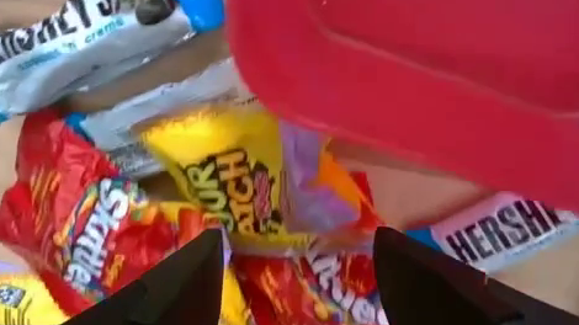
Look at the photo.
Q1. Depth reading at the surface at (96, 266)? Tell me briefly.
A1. Close to 14.1 cm.

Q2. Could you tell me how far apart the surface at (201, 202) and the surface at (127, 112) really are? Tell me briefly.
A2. Around 3.9 cm, point to point.

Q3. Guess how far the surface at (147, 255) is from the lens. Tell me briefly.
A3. Somewhere near 13.8 cm.

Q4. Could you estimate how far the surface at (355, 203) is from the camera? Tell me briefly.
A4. Its depth is about 12.7 cm.

